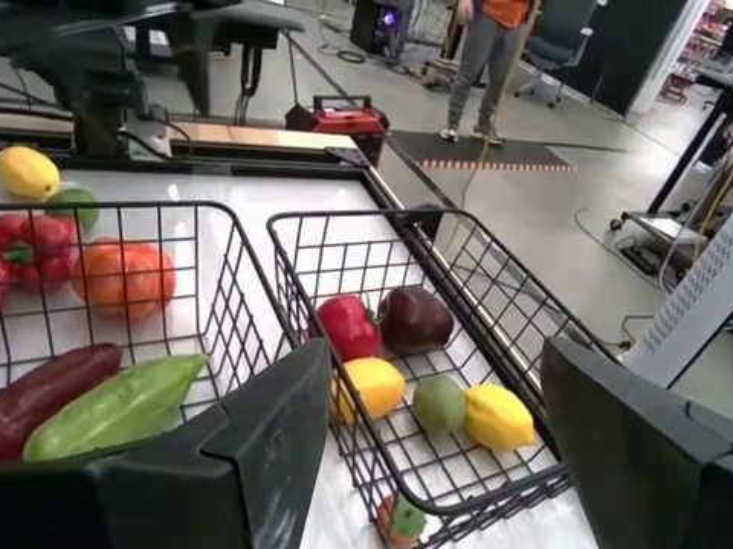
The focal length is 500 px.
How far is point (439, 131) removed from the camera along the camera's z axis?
405.7 cm

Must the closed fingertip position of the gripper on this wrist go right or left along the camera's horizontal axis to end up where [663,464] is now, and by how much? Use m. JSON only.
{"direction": "right", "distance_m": 0.023}

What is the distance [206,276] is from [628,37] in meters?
5.974

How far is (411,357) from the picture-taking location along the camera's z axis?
1.691 ft

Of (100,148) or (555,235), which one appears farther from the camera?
(555,235)

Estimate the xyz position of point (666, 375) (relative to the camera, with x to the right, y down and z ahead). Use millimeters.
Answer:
(975, 330, 1549)

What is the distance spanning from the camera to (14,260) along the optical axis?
0.454 meters

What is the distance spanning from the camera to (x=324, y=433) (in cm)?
9.8

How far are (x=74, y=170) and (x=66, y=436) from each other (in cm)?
47.5

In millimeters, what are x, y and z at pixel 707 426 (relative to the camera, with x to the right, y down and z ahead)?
(46, 20, 64)

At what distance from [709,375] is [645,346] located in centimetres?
93.6

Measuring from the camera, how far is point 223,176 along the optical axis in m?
0.743

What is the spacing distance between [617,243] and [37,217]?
3.281 meters

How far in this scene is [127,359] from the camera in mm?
438

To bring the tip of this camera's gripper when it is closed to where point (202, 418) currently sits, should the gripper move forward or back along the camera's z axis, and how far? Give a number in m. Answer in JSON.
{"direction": "back", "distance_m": 0.037}

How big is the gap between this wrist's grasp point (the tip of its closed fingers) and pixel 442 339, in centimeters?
39.7

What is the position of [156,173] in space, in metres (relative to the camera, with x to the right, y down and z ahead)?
(-0.290, -0.141, 0.704)

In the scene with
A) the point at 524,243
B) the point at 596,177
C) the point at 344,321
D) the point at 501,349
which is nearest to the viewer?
the point at 344,321

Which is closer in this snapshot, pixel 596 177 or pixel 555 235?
pixel 555 235

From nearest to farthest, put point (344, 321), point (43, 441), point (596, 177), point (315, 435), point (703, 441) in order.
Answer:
1. point (703, 441)
2. point (315, 435)
3. point (43, 441)
4. point (344, 321)
5. point (596, 177)

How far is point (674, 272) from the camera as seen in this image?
2.943 m

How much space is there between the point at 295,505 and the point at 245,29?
1.131m

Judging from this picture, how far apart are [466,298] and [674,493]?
1.803ft

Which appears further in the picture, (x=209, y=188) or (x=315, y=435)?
(x=209, y=188)

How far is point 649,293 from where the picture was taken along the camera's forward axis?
268.4cm

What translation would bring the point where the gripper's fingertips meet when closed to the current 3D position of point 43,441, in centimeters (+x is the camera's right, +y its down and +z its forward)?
(-20.3, 7.8, 18.7)

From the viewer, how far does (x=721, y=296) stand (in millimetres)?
1364
